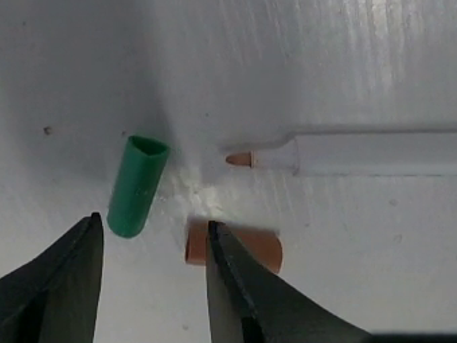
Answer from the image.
**Question:** A person facing the same way as the camera: which side of the green cap @ x=137, y=184 is the white pen @ x=433, y=152 on for them, left or right?
A: right
B: left
**Answer:** A

**Question:** Suppose the picture is spun 180°: on which side of the white pen @ x=433, y=152 does the green cap @ x=137, y=184 land, right or left?
A: left
B: right
**Answer:** B

